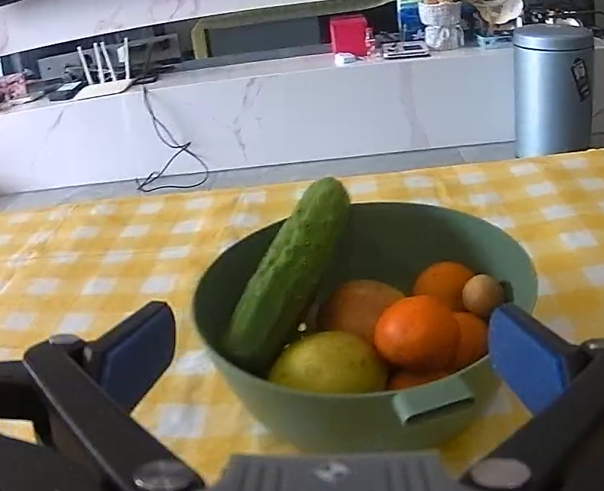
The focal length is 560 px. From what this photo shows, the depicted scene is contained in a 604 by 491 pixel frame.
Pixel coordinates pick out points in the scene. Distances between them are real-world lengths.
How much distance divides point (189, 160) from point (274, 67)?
1.389 ft

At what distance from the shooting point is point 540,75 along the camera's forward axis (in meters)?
1.483

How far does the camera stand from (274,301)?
326 millimetres

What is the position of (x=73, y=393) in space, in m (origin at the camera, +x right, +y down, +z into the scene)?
(-0.033, 0.022, 0.077)

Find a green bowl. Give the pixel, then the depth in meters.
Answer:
(343, 413), 0.251 meters

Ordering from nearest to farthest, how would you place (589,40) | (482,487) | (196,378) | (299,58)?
1. (482,487)
2. (196,378)
3. (589,40)
4. (299,58)

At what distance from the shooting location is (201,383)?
382 mm

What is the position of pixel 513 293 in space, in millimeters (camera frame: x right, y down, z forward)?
(127, 31, 331)

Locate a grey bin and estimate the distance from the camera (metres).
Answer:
[553,88], 1.476 metres

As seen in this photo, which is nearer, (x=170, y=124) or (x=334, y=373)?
(x=334, y=373)

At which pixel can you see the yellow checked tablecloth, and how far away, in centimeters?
(37, 271), 55.4 centimeters

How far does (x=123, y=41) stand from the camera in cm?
195.1

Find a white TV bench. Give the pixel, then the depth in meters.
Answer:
(190, 111), 1.821 meters

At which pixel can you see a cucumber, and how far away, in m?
(293,283), 0.333 m

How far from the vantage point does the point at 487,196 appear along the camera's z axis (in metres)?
0.570

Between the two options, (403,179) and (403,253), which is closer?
(403,253)

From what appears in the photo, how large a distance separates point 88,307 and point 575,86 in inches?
57.50

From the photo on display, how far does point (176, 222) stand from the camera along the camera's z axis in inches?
24.29

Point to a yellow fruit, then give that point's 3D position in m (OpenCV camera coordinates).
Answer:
[328, 363], at (0.013, 0.062, 0.294)

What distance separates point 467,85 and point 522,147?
0.272 meters

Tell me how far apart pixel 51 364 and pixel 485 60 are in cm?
182.6

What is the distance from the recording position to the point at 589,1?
5.899 feet

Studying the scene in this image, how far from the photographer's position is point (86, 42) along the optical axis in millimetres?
1974
